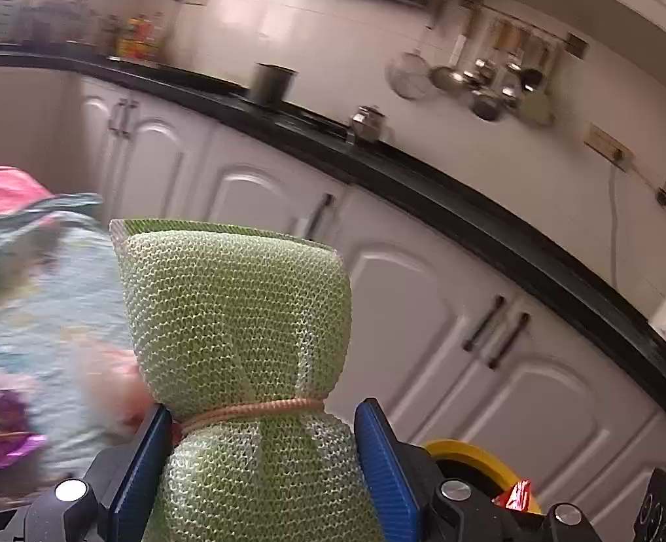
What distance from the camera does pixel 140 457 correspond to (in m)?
0.08

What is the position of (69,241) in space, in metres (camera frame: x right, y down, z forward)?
(-0.314, -0.044, 0.413)

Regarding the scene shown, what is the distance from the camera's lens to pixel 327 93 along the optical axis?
54.53 inches

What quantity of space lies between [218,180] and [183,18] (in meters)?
1.29

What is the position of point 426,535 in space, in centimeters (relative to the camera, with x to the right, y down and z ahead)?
(2.1, 5.0, 6.5)

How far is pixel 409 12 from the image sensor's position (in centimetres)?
118.7

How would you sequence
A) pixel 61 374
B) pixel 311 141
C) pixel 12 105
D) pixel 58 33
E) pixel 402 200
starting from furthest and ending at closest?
pixel 58 33 > pixel 12 105 > pixel 311 141 > pixel 402 200 > pixel 61 374

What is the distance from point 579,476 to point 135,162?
1.43 meters

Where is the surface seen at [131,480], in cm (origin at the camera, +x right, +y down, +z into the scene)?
(-4.2, 4.5, 7.0)

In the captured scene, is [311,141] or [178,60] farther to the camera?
[178,60]

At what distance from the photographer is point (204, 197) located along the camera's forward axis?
3.257ft

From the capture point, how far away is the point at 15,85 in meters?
1.00

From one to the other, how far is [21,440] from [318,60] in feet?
4.94

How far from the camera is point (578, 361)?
0.65m

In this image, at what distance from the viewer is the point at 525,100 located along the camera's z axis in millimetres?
1029

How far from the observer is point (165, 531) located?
2.91 inches

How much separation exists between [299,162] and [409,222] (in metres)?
0.27

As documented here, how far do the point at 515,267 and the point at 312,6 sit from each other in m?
1.27

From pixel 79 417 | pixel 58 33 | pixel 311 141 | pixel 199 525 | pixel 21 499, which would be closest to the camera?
pixel 199 525

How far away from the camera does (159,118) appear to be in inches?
40.35

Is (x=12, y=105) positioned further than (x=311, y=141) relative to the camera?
Yes

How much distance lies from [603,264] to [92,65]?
5.923ft

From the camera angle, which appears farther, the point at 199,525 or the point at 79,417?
the point at 79,417
